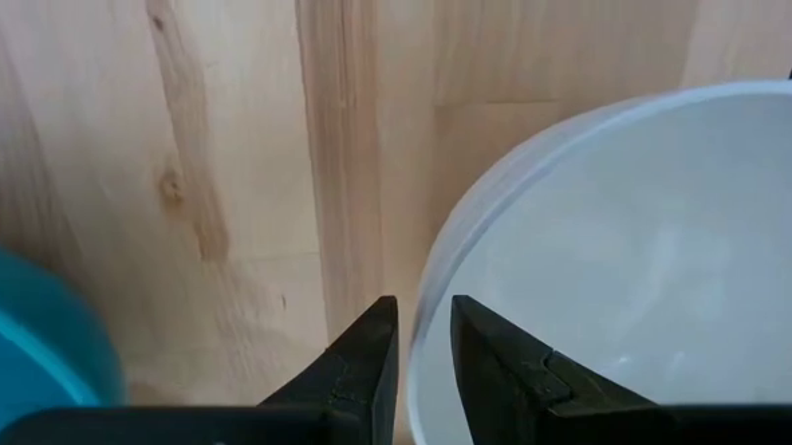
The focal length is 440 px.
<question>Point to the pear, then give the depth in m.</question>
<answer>not visible</answer>
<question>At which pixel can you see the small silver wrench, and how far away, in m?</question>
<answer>not in frame</answer>
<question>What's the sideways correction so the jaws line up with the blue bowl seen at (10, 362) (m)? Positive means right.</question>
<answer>-0.150</answer>
